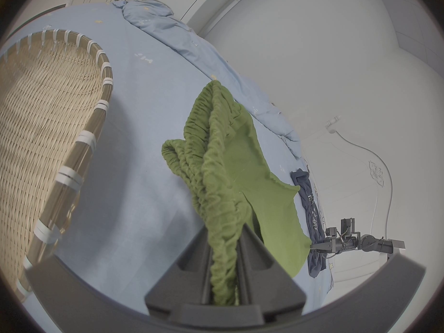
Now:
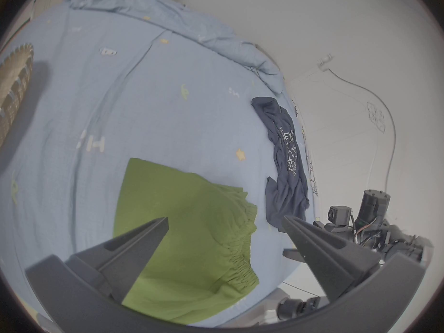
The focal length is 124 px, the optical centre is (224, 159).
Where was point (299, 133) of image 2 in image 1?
[314, 191]
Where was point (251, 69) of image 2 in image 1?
[281, 137]
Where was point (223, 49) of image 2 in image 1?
[268, 122]
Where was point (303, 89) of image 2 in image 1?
[313, 149]
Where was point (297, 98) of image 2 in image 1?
[308, 157]
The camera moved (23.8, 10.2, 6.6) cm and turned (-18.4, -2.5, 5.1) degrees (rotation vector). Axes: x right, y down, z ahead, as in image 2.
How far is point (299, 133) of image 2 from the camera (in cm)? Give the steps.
Match in image 1: (314, 191)
Lens distortion: too large to triangulate
Estimated depth ≈ 78.7 cm
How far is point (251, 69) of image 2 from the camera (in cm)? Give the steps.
Match in image 1: (281, 137)
Lens distortion: too large to triangulate
Estimated depth ≈ 61.3 cm
